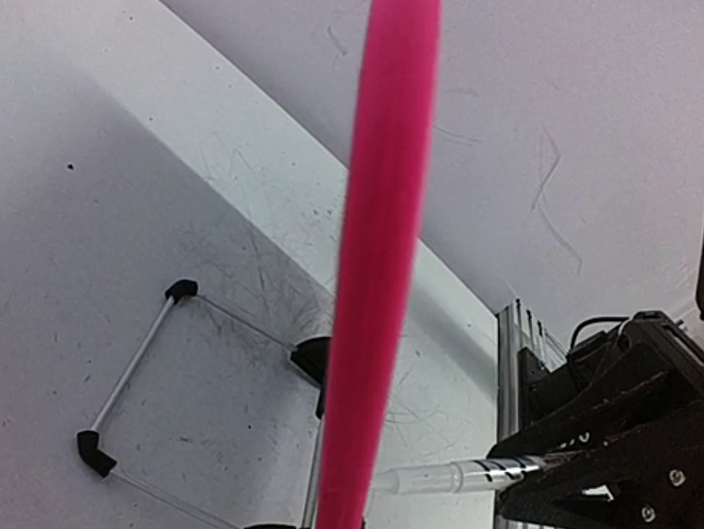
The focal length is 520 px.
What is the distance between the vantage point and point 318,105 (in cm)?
69.0

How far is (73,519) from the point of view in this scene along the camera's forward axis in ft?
0.671

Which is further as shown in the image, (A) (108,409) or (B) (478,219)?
(B) (478,219)

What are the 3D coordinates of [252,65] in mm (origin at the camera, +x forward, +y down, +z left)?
(691, -280, 137)

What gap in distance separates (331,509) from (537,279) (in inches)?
28.34

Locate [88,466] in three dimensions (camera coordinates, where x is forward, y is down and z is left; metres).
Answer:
(0.228, 0.102, 0.133)

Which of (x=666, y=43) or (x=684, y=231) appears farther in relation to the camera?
(x=684, y=231)

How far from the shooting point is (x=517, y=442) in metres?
0.163

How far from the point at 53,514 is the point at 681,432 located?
0.265m

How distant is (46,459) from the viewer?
0.704 feet

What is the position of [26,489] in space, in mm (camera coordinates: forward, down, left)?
(197, 105, 153)

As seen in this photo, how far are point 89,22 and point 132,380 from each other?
1.393ft

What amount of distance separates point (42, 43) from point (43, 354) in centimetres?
32.7

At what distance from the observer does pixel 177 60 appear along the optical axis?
562mm

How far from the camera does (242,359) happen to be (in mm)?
353

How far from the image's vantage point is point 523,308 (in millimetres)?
753

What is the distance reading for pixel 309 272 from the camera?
0.477 metres

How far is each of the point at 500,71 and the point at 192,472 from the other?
1.907 feet

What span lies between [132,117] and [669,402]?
1.500 ft

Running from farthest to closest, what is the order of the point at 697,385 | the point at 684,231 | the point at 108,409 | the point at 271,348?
the point at 684,231 > the point at 271,348 > the point at 108,409 > the point at 697,385

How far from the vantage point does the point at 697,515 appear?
6.09 inches

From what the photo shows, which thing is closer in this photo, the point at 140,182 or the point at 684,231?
the point at 140,182

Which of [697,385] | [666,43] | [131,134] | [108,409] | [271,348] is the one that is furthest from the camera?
[666,43]
